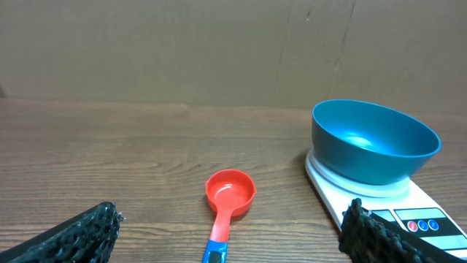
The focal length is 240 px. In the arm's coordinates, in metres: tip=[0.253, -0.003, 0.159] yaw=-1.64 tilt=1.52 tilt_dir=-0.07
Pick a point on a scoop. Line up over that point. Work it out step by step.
Scoop: at (230, 190)
Spot straight below the gripper: below the image
Error right in the image ~ 0.009 m
Error up in the image ~ 0.190 m
Image right, in the arm's axes = (cos(yaw), sin(yaw)) = (cos(-1.64), sin(-1.64)) = (-0.069, -0.998)
Image up, in the arm's axes = (-sin(yaw), cos(yaw)) = (0.998, -0.069)
Move = error right * image right + error up * image up = 0.009 * (-0.069, -0.998) + 0.190 * (0.998, -0.069) = (0.189, -0.022) m
Goal = tip + move = (0.253, -0.003) + (0.189, -0.022) = (0.442, -0.025) m
Distance to move = sqrt(0.189**2 + (-0.022)**2) = 0.190 m
Lined up to begin with (within 0.02 m)? 0.190 >= 0.02, so no
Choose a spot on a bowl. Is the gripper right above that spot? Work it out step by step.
Bowl: at (360, 125)
Spot straight below the gripper: below the image
Error right in the image ~ 0.231 m
Error up in the image ~ 0.302 m
Image right, in the arm's axes = (cos(yaw), sin(yaw)) = (cos(-1.64), sin(-1.64)) = (-0.069, -0.998)
Image up, in the arm's axes = (-sin(yaw), cos(yaw)) = (0.998, -0.069)
Move = error right * image right + error up * image up = 0.231 * (-0.069, -0.998) + 0.302 * (0.998, -0.069) = (0.285, -0.251) m
Goal = tip + move = (0.253, -0.003) + (0.285, -0.251) = (0.538, -0.254) m
Distance to move = sqrt(0.285**2 + (-0.251)**2) = 0.380 m
Lined up (within 0.02 m)? 0.380 >= 0.02, so no
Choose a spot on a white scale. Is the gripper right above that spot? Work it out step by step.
White scale: at (398, 201)
Spot straight below the gripper: below the image
Error right in the image ~ 0.236 m
Error up in the image ~ 0.168 m
Image right, in the arm's axes = (cos(yaw), sin(yaw)) = (cos(-1.64), sin(-1.64)) = (-0.069, -0.998)
Image up, in the arm's axes = (-sin(yaw), cos(yaw)) = (0.998, -0.069)
Move = error right * image right + error up * image up = 0.236 * (-0.069, -0.998) + 0.168 * (0.998, -0.069) = (0.151, -0.247) m
Goal = tip + move = (0.253, -0.003) + (0.151, -0.247) = (0.404, -0.250) m
Distance to move = sqrt(0.151**2 + (-0.247)**2) = 0.289 m
Lined up (within 0.02 m)? 0.289 >= 0.02, so no
